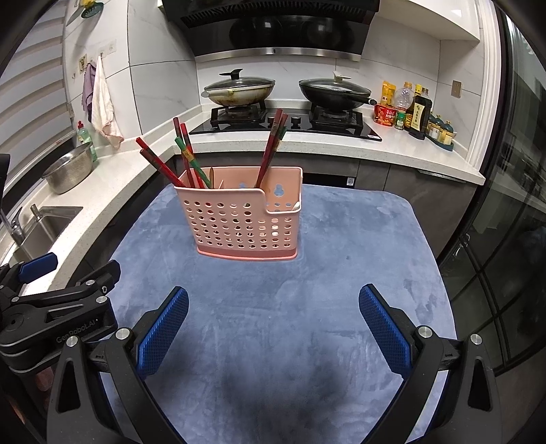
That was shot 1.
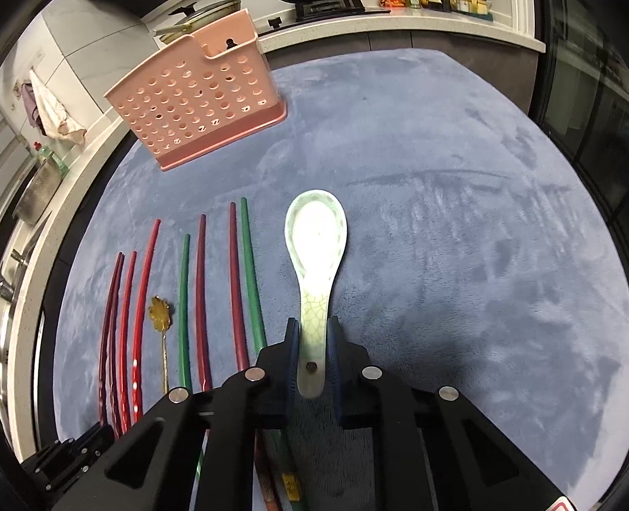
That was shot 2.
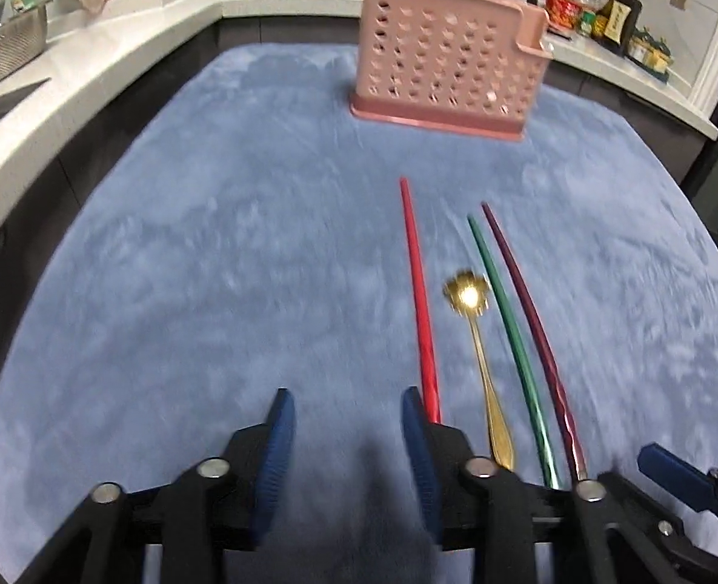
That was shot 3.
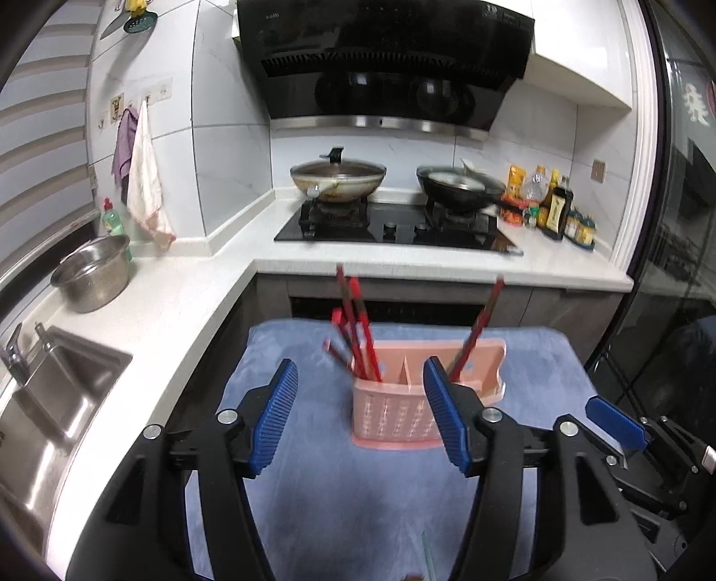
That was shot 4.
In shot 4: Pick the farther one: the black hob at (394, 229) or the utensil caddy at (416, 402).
the black hob
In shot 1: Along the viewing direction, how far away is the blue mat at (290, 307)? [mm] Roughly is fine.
about 302 millimeters
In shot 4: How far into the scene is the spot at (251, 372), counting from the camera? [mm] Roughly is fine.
about 434 millimeters
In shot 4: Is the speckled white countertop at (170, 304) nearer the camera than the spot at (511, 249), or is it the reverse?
the speckled white countertop at (170, 304)
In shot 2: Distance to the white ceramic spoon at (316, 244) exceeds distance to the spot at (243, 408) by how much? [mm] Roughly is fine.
about 92 millimeters
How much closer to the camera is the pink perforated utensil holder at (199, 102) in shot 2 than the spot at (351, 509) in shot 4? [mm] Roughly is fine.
47 millimeters
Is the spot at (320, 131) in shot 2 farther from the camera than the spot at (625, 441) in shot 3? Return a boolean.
true
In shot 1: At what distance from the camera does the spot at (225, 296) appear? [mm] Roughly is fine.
about 317 millimeters
